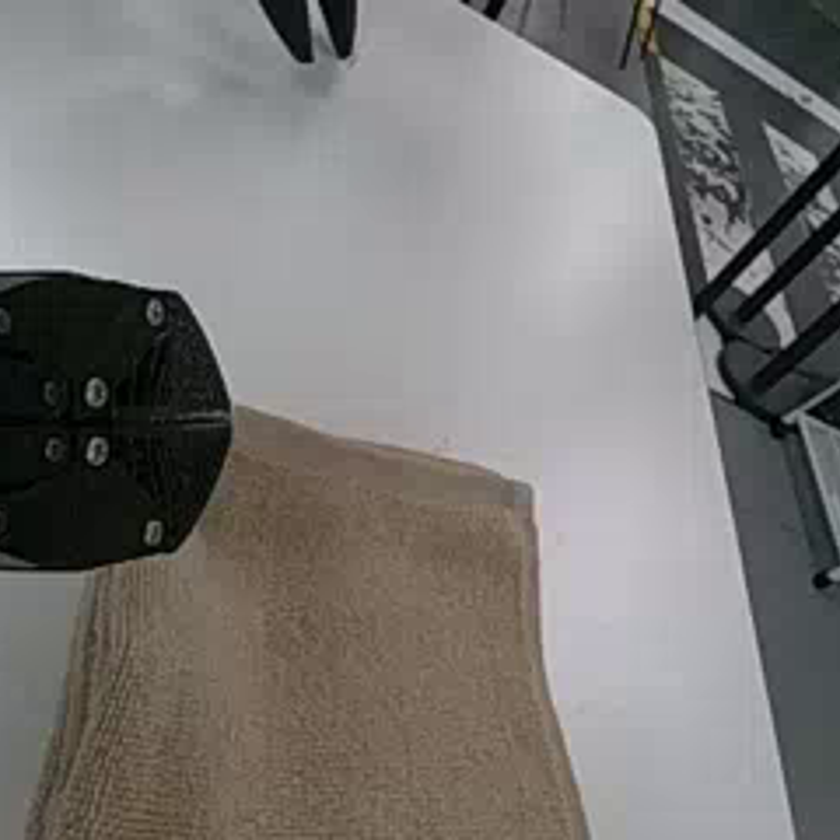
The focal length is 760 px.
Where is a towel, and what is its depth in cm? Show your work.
Location: (362, 645)
Edges: (82, 624), (537, 624)
Apparent span = 537 - 82 = 455 px
Physical span ≈ 17.8 cm
Distance from the camera = focal length · physical span / apparent span = 760 · 17.8 / 455 = 29.7 cm
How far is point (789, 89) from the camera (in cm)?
527.1
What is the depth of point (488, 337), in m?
0.477
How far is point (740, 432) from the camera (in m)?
2.163
